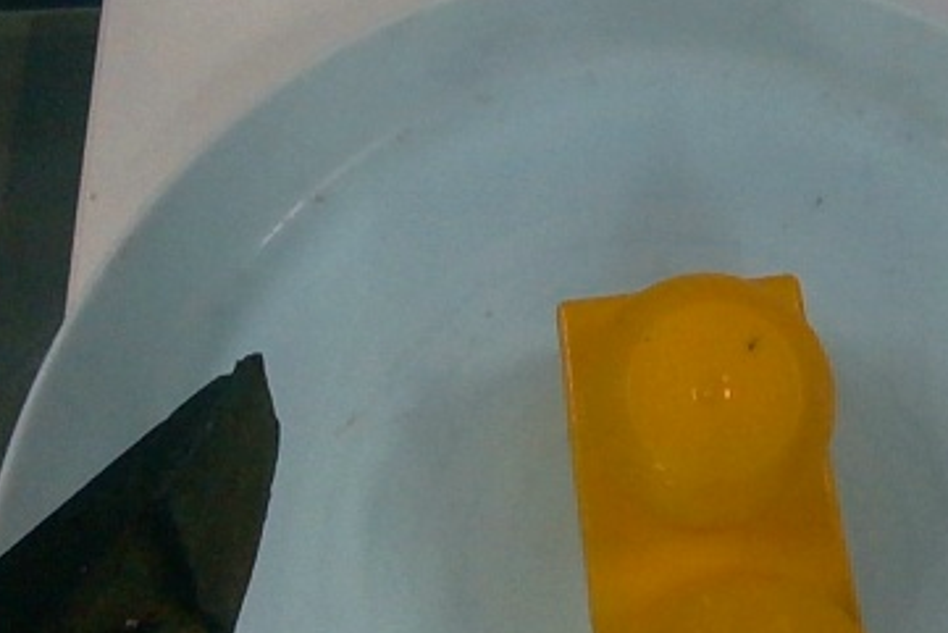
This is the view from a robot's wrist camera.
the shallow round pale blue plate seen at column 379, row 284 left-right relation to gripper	left
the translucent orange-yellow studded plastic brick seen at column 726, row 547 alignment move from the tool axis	0.4cm to the right and 1.8cm down
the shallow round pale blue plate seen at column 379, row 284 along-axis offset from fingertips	6.1cm
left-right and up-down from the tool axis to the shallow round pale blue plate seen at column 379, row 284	4.3cm to the left and 2.8cm down
